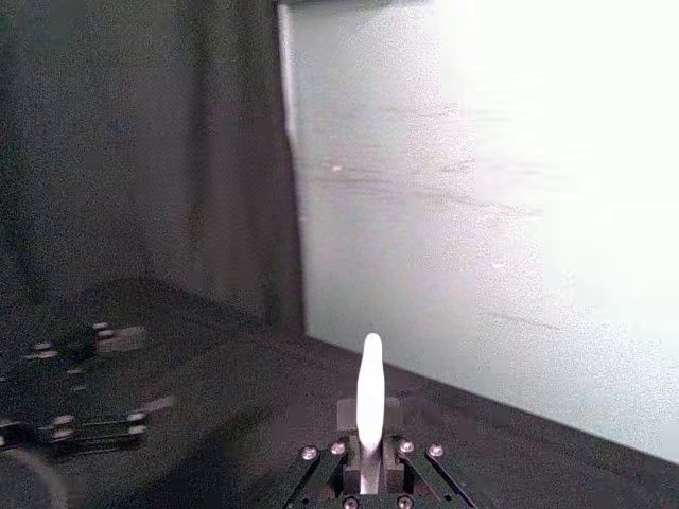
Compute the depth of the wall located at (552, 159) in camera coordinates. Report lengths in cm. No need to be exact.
62 cm.
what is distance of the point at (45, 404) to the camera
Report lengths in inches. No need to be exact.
11 in.
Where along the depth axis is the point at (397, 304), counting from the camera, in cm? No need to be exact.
84 cm.
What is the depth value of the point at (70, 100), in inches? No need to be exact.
25 in.
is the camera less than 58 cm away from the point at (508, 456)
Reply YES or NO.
YES.
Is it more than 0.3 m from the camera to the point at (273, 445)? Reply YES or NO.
YES.
